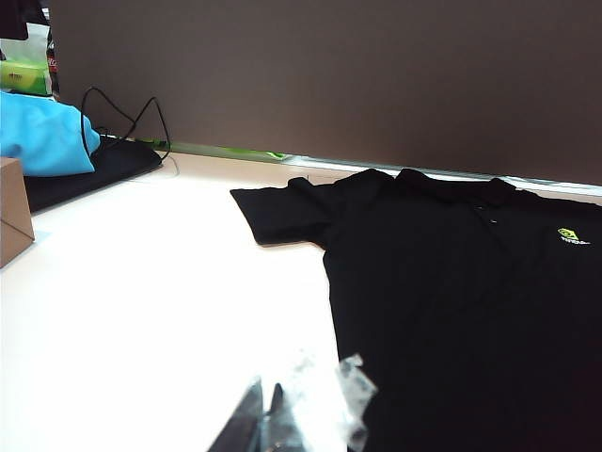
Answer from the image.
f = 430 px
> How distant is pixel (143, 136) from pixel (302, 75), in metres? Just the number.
0.298
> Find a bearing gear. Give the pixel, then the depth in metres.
not in the image
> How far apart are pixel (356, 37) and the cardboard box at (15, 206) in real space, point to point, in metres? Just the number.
0.501
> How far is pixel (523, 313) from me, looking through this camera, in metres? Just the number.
0.392
